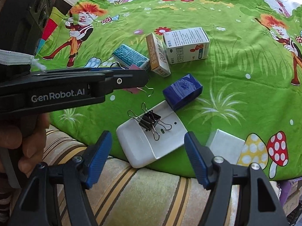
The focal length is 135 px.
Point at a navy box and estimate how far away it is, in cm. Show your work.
Location: (182, 92)
Opposite edges: (167, 102), (198, 81)
Span in the image = sqrt((198 - 167)**2 + (102 - 81)**2) = 37 px
Actual span ~ 5.0 cm
Depth = focal length * actual span / span in the image = 135 * 5.0 / 37 = 18.2 cm
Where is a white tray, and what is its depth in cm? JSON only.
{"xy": [144, 151], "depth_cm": 14.9}
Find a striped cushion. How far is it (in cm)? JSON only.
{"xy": [146, 196], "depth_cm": 10.9}
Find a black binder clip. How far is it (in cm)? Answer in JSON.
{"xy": [152, 122], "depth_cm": 16.2}
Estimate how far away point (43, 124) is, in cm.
9.2
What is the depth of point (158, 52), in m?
0.20
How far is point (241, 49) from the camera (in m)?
0.20
